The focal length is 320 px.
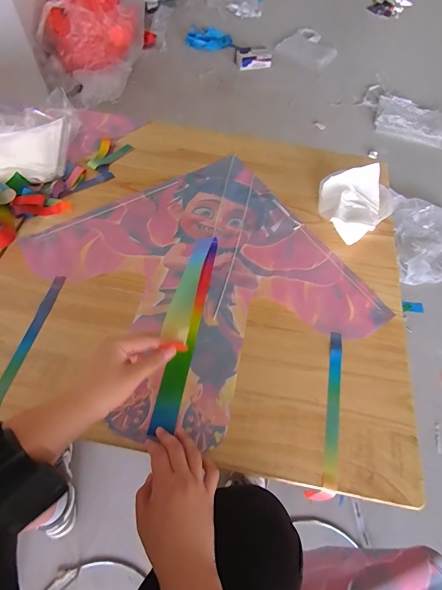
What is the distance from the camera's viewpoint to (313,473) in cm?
45.9

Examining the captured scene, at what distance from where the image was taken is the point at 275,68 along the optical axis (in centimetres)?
187.0

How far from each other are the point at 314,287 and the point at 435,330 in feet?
2.49

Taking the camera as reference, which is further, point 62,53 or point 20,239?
point 62,53

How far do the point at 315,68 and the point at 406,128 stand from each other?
2.159 ft

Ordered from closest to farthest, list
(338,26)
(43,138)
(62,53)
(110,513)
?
(43,138), (110,513), (62,53), (338,26)

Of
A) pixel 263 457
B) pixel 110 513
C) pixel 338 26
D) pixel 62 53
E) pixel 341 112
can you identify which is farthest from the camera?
pixel 338 26

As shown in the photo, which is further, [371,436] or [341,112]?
[341,112]

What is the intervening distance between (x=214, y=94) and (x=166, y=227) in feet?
4.97

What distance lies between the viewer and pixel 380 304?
0.61 m

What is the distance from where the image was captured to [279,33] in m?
2.07

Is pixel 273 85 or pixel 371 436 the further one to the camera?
pixel 273 85

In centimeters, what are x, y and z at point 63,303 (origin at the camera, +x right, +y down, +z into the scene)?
(-28.1, 1.5, 57.3)

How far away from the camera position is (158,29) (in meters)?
2.05

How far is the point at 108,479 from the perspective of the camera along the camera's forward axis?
0.89 metres

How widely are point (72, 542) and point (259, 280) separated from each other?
0.81 m

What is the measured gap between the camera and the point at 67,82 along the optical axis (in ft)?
5.31

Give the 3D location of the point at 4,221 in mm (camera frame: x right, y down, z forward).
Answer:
(-432, -147, 639)

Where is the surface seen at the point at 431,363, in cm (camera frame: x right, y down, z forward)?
(69.9, 22.8, 106.8)

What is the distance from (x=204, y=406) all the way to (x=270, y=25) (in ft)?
8.44

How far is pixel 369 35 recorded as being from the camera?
6.788 feet

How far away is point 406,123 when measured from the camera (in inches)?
64.99

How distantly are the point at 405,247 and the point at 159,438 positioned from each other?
1230 millimetres
